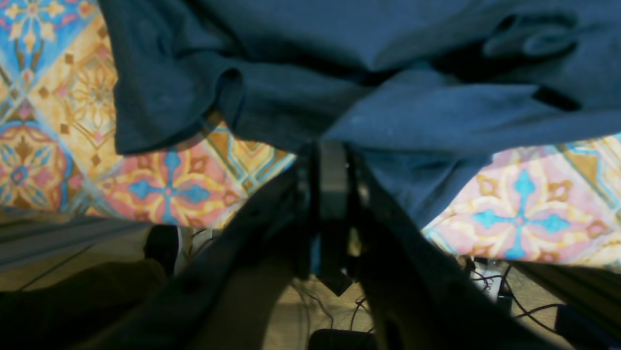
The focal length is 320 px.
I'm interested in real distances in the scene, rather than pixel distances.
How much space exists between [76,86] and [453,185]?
28.6cm

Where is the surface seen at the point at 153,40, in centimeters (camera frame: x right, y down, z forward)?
(-10.1, -8.7, 21.5)

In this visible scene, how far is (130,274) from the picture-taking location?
84.3 centimetres

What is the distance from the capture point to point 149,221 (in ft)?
0.811

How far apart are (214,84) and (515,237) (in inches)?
8.65

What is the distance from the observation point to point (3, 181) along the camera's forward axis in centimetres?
26.8

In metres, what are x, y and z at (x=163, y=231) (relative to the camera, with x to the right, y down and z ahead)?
(-0.472, 0.183, 1.060)

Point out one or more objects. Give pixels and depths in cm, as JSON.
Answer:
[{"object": "t-shirt", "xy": [418, 27], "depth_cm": 19.1}]

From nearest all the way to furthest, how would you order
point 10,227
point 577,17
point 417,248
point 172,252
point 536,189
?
1. point 417,248
2. point 577,17
3. point 536,189
4. point 10,227
5. point 172,252

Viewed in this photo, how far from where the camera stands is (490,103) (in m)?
0.177

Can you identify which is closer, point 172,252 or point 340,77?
point 340,77

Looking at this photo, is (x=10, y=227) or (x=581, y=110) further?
(x=10, y=227)

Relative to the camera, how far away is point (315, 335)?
1035 millimetres

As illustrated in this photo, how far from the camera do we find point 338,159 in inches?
4.24

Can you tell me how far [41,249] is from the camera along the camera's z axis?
490mm

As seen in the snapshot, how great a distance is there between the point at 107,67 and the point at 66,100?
4.3 cm

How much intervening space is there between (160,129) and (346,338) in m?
0.990

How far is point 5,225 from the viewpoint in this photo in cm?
44.2
